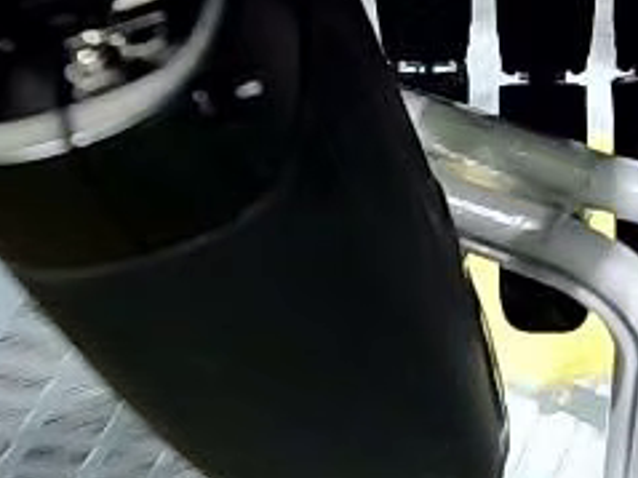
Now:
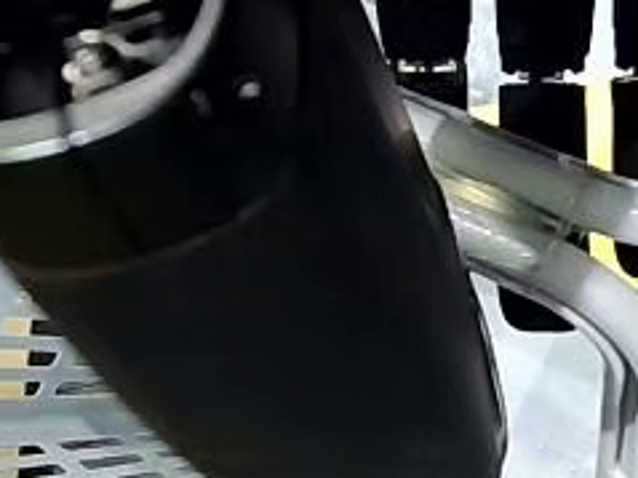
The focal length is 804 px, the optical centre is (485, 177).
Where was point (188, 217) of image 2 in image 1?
on the gripper
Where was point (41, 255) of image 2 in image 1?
on the gripper
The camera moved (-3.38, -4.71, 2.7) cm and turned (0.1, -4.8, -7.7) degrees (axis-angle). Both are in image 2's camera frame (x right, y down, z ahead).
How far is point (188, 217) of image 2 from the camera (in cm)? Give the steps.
Same point in image 1: it moves with the camera, so can't triangulate
Estimated depth: about 6.8 cm
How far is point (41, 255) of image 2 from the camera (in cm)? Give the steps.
Same point in image 1: it moves with the camera, so can't triangulate
Estimated depth: about 6.9 cm
